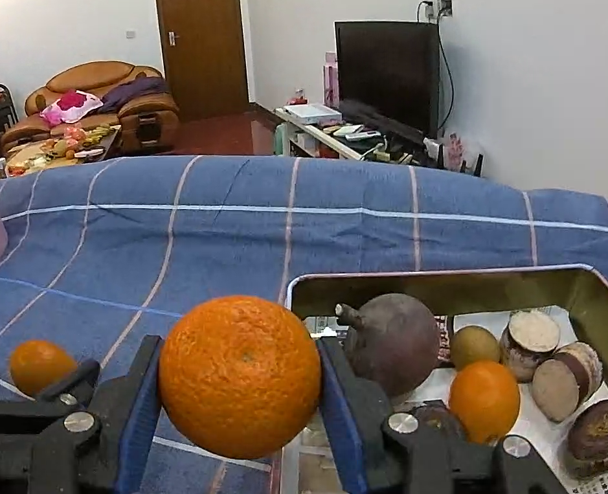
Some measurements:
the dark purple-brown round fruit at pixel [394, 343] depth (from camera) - 0.6 ft.
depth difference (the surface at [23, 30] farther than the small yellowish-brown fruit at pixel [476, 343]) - 8.8 ft.
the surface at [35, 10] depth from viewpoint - 9.3 ft.
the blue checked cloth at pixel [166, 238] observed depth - 1.0 ft.
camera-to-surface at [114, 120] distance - 8.9 ft.
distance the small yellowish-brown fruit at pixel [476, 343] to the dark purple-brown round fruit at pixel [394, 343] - 0.2 ft.
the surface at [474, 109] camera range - 4.5 ft.
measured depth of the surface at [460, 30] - 4.3 ft.
